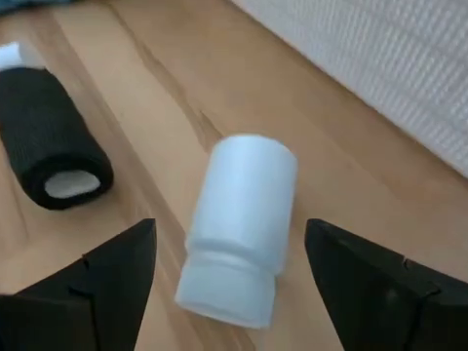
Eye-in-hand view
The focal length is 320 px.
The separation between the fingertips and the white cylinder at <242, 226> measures 0.7 centimetres.
